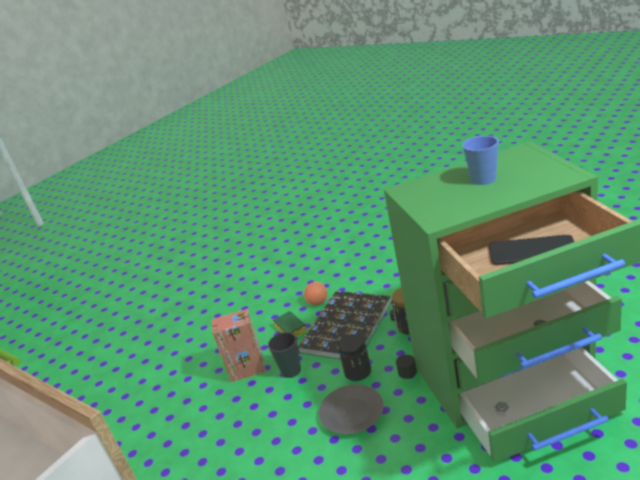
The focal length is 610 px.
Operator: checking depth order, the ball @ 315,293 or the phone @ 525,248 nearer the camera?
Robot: the phone
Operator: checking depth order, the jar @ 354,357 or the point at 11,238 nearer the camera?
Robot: the jar @ 354,357
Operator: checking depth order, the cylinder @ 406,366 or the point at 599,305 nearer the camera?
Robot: the point at 599,305
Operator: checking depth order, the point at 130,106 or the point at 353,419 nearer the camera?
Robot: the point at 353,419
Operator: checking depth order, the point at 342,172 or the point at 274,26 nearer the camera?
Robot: the point at 342,172
